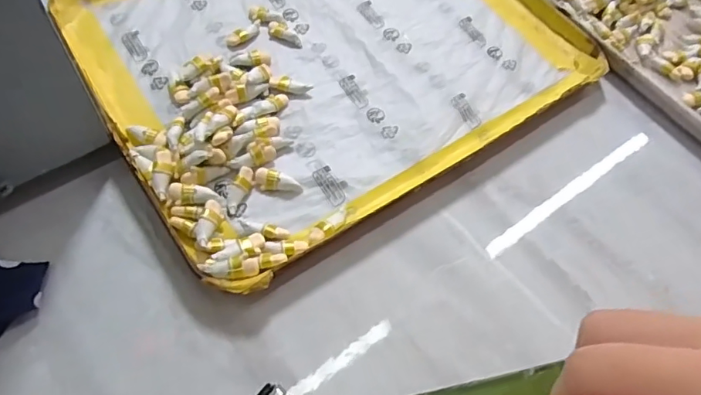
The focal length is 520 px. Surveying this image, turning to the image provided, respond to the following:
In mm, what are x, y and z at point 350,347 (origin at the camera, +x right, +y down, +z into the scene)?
(0, 60, 213)

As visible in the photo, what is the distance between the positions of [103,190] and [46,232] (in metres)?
0.03

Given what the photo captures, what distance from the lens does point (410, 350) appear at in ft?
0.70

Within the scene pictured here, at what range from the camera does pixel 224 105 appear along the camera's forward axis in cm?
25.1

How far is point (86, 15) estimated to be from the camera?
0.27 meters

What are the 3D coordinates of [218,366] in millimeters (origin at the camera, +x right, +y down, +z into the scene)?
(-51, 64, 204)

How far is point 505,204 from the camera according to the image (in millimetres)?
250

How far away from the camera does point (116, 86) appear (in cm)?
25.4

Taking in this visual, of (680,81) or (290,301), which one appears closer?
(290,301)

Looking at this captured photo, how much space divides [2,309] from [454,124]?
212 mm

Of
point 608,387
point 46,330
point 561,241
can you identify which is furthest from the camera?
point 561,241

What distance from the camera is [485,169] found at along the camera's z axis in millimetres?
259

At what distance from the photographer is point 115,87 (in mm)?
253

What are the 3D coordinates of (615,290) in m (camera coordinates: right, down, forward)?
(0.117, 0.040, 0.232)

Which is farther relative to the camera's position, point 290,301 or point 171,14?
point 171,14

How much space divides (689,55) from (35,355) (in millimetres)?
360

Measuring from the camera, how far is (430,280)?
0.748ft

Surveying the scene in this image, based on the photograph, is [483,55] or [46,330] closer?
[46,330]

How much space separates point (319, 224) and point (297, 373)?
0.200ft

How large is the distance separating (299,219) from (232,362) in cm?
6.5

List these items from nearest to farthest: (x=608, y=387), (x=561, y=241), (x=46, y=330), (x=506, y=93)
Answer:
(x=608, y=387)
(x=46, y=330)
(x=561, y=241)
(x=506, y=93)

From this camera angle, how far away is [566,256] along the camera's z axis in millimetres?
240

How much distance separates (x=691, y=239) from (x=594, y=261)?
5.5 centimetres
